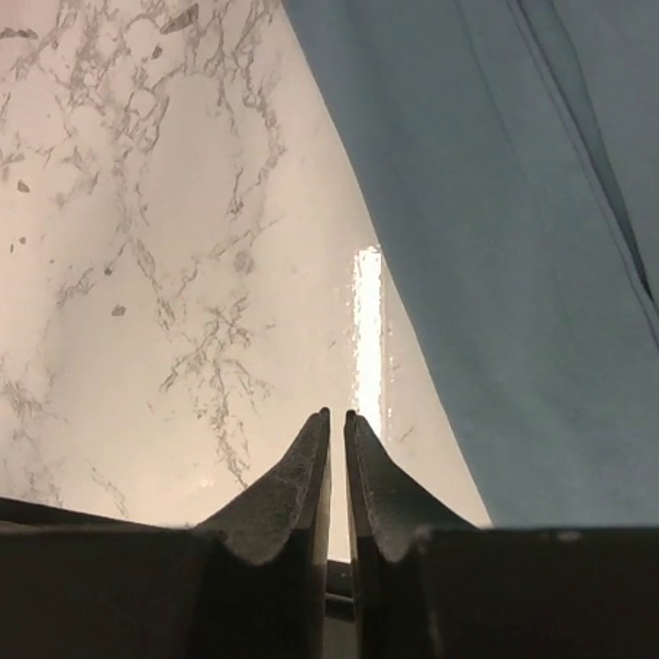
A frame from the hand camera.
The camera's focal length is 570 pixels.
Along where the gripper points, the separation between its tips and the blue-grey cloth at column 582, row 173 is 0.139 meters.
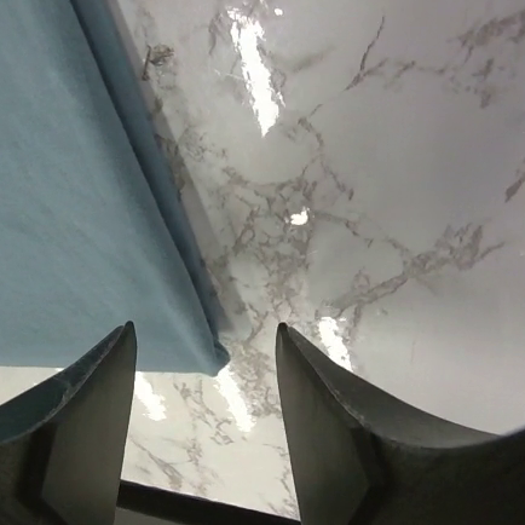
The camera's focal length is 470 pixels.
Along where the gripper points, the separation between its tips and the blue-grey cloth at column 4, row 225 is 0.049 meters.
